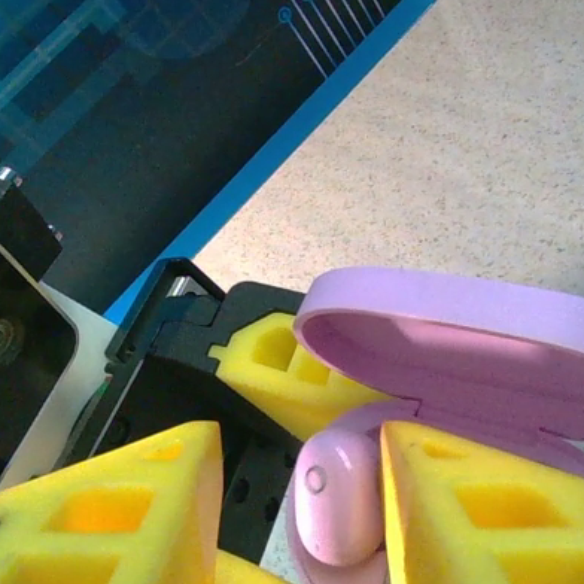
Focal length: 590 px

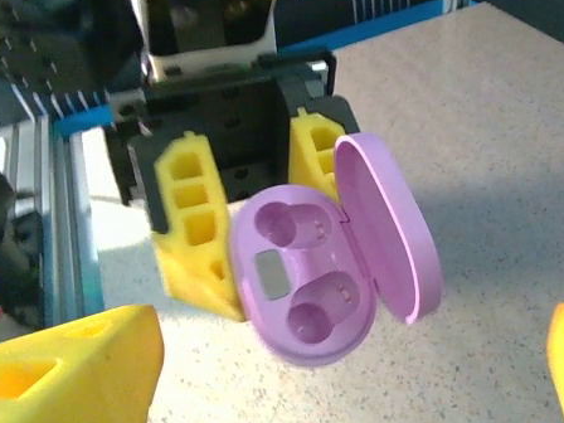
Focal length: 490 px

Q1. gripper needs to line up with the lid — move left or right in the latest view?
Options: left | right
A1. right

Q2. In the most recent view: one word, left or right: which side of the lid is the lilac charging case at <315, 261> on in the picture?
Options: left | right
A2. left

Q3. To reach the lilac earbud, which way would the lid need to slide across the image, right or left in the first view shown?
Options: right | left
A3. left

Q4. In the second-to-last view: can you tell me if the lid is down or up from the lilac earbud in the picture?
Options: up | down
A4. up

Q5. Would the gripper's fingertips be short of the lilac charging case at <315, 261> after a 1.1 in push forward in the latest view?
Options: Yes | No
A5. Yes

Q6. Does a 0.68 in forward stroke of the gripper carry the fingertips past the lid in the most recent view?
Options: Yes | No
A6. No

